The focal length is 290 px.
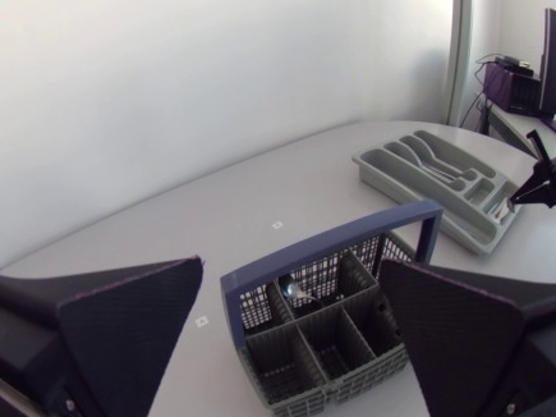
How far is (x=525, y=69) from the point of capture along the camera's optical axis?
2.818 ft

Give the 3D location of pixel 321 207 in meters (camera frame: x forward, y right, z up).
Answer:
(0.581, 0.087, 0.001)

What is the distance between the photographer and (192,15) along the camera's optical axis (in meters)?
0.503

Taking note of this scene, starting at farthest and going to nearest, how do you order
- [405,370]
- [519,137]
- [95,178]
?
1. [519,137]
2. [95,178]
3. [405,370]

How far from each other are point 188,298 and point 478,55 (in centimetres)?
195.6

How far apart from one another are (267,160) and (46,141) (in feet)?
1.792

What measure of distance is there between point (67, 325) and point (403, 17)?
116.2cm

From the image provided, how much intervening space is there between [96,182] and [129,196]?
0.092 meters

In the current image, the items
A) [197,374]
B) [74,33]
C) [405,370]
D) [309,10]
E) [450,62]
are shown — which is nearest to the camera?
[405,370]

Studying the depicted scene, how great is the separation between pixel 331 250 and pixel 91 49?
0.576 m

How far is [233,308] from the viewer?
0.207 m

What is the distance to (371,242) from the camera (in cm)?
36.1

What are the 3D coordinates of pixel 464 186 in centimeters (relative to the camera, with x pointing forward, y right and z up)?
(52.6, 39.7, 4.3)

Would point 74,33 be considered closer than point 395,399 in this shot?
No

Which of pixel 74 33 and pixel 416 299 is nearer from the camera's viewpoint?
pixel 416 299

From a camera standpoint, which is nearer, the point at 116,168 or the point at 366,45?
the point at 116,168

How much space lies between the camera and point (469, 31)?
651 millimetres

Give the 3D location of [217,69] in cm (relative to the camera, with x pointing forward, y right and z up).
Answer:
(60.5, -14.2, 31.7)

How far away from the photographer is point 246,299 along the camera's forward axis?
11.74 inches

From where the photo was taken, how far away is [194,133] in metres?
0.657

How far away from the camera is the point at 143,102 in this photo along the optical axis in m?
0.550

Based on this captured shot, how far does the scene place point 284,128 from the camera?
79.6 centimetres

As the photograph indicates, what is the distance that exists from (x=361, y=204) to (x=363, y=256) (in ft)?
0.749
